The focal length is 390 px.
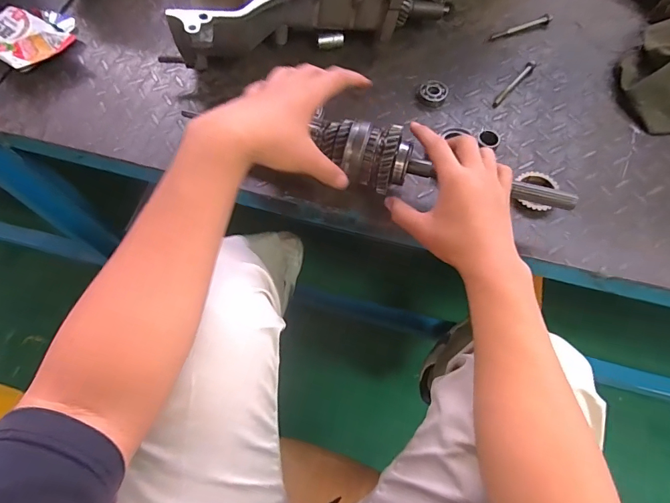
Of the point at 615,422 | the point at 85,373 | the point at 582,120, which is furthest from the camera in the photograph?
the point at 615,422

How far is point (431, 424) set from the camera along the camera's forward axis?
0.42 m

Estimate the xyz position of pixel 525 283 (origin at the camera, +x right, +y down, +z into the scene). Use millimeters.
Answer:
(173, 29, 357)

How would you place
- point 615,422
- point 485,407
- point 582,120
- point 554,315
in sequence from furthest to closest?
point 554,315
point 615,422
point 582,120
point 485,407

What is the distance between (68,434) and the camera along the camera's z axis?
0.26 m

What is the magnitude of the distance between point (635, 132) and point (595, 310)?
2.613 ft

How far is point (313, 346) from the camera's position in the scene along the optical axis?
3.324 ft

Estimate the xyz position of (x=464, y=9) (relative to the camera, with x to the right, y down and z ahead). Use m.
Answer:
(0.208, -0.388, 0.631)

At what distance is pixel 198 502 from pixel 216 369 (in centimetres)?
12.5

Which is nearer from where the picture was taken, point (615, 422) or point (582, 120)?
point (582, 120)

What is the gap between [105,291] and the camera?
29.5 centimetres

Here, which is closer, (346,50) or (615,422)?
(346,50)

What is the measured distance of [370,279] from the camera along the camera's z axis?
3.206 ft

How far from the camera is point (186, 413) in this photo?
32.6 centimetres

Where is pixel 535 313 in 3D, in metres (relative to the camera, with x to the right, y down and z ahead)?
(0.178, 0.055, 0.347)

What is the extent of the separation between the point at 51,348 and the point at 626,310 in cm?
131.4

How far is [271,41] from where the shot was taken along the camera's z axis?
58.5cm

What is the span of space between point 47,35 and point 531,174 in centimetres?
68.6

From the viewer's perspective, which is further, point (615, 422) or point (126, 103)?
point (615, 422)

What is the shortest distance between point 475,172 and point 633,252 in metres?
0.23

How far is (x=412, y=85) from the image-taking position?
1.871 feet

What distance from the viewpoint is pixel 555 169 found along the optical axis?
0.51 metres

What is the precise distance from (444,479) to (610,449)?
2.571ft
